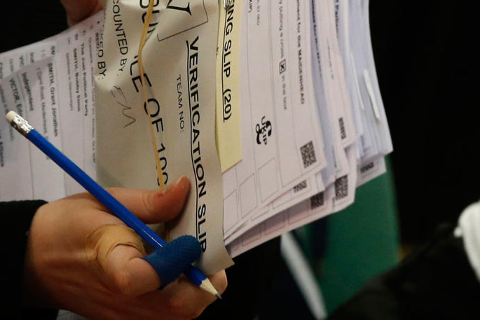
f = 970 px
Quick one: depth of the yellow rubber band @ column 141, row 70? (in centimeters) I'd estimate 67.4 cm.
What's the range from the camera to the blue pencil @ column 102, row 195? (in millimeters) 625 mm from the camera.
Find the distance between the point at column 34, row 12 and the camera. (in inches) Depth: 34.2 in.
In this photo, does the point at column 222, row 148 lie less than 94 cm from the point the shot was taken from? Yes.
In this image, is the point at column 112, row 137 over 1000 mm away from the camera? No.
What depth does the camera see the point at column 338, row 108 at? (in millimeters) Estimated at 552 mm.
